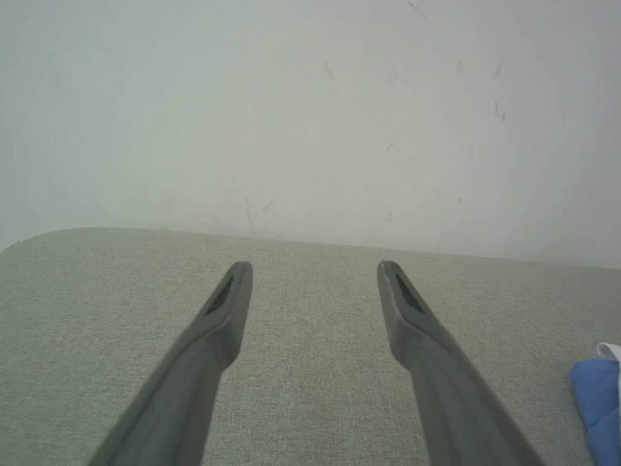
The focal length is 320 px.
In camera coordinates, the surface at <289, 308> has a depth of 0.307 m.
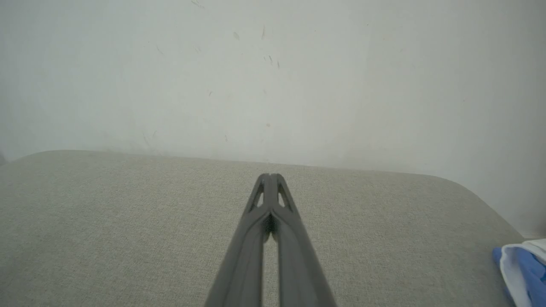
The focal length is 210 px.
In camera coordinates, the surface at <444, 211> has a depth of 0.324 m.
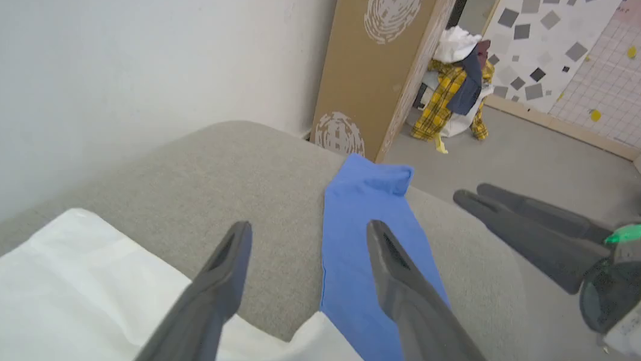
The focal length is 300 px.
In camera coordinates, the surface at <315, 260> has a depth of 0.280 m.
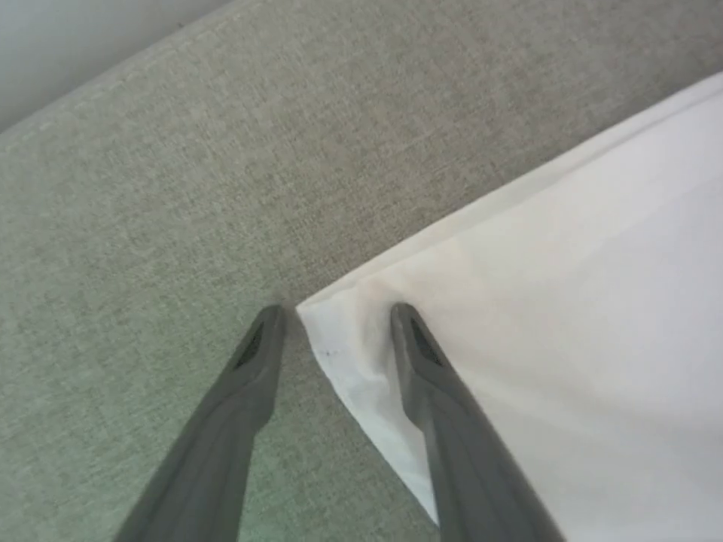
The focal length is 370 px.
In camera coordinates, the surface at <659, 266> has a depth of 0.101 m.
